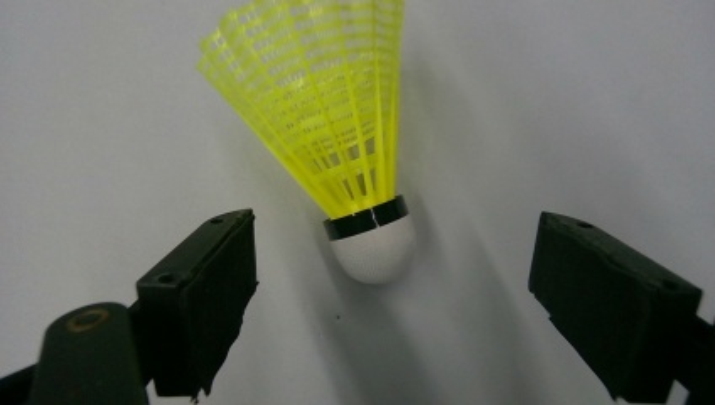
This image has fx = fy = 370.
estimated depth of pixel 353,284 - 12 cm
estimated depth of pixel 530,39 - 14 cm
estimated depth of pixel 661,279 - 6 cm
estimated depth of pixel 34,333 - 13 cm
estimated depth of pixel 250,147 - 14 cm
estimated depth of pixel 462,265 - 12 cm
